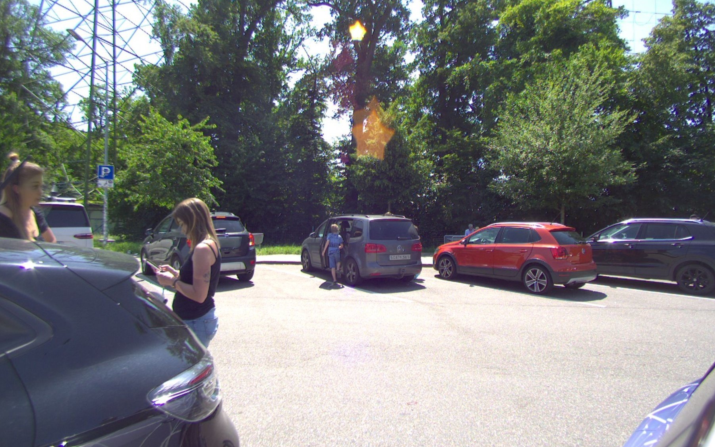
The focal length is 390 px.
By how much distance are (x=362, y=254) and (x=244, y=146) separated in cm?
2032

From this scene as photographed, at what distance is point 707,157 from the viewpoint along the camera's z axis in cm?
1887

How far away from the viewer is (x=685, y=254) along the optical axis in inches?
346

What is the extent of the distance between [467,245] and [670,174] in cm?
1620

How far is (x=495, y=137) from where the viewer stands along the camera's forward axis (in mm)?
23348

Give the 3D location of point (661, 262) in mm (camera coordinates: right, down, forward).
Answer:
(6825, 848, 9126)

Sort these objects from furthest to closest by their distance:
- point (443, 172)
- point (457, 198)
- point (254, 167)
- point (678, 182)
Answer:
point (443, 172) > point (254, 167) > point (457, 198) > point (678, 182)

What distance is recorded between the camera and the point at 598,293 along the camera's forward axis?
8.45 metres

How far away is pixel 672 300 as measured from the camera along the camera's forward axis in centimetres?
770

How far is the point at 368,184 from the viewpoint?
59.9 ft

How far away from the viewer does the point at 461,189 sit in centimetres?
2533

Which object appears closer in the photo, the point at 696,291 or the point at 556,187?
the point at 696,291

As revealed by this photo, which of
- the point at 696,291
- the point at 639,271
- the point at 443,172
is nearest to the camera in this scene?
the point at 696,291

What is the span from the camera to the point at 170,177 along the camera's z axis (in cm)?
1781

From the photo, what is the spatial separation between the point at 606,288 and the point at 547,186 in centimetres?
942

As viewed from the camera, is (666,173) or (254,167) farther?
(254,167)

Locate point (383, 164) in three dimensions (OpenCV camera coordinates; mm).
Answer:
(1156, -2561, 17749)

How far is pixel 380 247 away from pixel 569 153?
447 inches

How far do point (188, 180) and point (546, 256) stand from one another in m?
15.1

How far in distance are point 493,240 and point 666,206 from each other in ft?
51.6

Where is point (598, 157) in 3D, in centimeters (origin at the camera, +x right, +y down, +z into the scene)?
(952, -249, 1594)

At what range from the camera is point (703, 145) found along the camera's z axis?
65.0 ft

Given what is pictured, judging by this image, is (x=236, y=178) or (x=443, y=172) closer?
(x=236, y=178)
